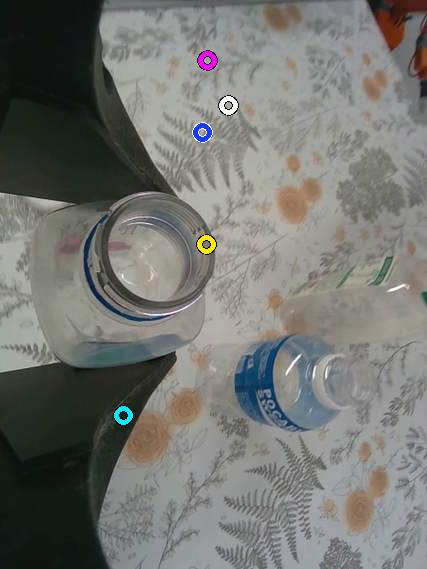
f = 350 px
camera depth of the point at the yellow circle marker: 12 centimetres.
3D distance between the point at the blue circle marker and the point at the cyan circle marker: 34 centimetres.
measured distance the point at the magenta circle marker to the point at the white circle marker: 6 centimetres.
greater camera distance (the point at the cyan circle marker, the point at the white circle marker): The point at the white circle marker.
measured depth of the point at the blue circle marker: 37 centimetres.
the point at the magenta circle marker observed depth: 39 centimetres.
